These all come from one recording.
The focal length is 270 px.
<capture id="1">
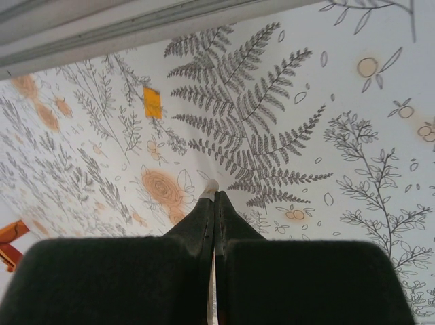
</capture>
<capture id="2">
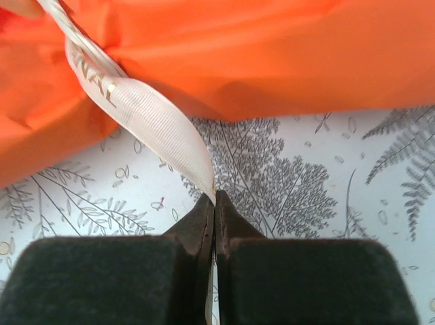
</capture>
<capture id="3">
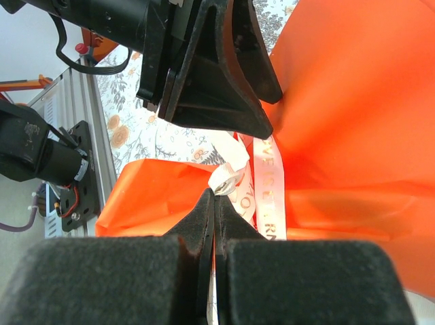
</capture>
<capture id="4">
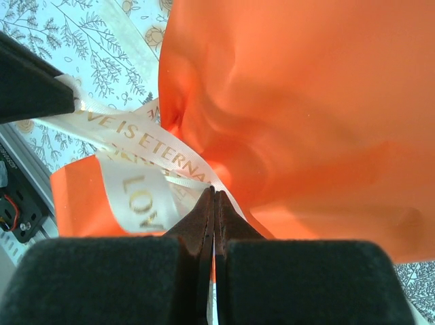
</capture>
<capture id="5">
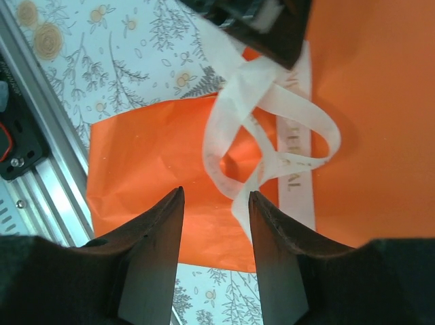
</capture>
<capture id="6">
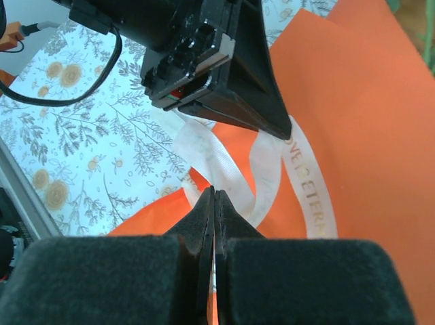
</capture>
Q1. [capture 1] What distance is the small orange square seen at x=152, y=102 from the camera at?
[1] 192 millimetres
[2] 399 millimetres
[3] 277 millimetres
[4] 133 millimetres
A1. [1]

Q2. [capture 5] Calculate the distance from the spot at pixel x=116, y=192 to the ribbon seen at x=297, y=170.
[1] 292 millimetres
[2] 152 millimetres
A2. [2]

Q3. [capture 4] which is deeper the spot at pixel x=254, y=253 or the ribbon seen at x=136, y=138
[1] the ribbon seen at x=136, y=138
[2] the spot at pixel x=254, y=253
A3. [1]

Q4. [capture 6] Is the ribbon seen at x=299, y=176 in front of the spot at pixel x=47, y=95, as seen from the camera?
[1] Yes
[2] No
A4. [1]

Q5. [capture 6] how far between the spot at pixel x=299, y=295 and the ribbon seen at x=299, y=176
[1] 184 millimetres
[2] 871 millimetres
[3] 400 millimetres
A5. [1]

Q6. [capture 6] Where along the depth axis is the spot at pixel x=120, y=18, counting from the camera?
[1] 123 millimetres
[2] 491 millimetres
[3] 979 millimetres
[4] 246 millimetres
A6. [1]

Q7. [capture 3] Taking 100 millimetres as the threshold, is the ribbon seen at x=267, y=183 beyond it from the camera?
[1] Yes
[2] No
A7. [1]

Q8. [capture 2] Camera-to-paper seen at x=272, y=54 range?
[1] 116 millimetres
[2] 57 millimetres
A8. [1]

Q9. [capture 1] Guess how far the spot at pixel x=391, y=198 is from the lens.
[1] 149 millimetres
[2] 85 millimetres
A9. [1]

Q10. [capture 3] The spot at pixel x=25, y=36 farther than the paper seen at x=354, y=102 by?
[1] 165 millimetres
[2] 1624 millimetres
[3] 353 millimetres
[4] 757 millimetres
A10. [3]

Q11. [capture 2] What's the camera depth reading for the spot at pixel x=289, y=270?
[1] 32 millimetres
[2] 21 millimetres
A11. [1]

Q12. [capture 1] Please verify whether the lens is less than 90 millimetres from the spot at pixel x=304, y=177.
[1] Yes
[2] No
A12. [2]

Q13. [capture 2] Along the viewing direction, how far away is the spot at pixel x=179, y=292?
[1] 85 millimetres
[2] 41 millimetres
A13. [2]

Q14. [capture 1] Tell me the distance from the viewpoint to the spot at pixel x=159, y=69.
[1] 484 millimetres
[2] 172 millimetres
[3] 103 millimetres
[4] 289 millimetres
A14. [2]

